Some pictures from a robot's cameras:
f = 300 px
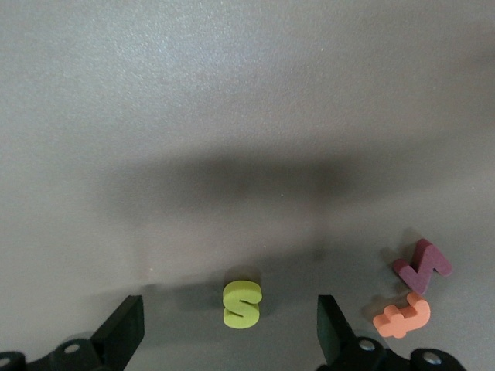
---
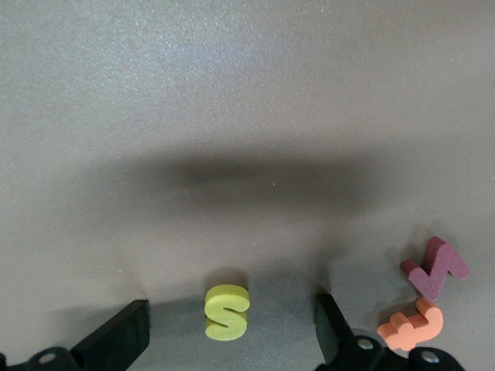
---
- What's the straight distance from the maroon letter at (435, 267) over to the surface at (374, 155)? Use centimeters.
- Approx. 6 cm.
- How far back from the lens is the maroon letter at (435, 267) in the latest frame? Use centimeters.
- Approx. 14 cm.
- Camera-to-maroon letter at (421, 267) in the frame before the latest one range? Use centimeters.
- Approx. 16 cm.
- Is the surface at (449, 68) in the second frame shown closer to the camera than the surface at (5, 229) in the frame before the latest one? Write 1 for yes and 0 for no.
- 1
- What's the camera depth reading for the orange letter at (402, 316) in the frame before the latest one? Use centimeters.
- Approx. 17 cm.
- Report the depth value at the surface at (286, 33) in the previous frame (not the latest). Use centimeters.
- Approx. 13 cm.
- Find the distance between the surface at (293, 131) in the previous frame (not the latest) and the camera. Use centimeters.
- Approx. 14 cm.
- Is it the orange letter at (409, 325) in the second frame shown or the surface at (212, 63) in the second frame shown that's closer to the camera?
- The surface at (212, 63) in the second frame shown.
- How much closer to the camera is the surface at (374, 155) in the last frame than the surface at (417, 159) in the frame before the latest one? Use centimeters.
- 2 cm.
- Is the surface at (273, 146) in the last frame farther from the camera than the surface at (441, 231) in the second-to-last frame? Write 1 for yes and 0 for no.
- 0
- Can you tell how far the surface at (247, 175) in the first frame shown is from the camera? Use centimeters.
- Approx. 15 cm.
